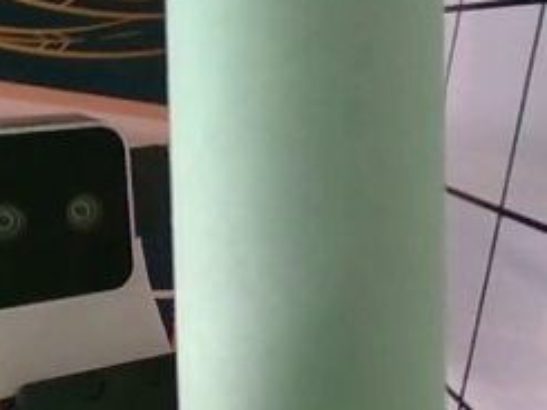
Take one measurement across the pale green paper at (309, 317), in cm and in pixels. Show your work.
Real size ≈ 1.7 cm
Opposite edges: (179, 319), (442, 316)
Size in pixels = √((442 - 179)² + (319 - 316)²) = 263 px
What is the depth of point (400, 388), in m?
0.05
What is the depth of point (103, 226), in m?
0.21
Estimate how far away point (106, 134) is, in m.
0.21
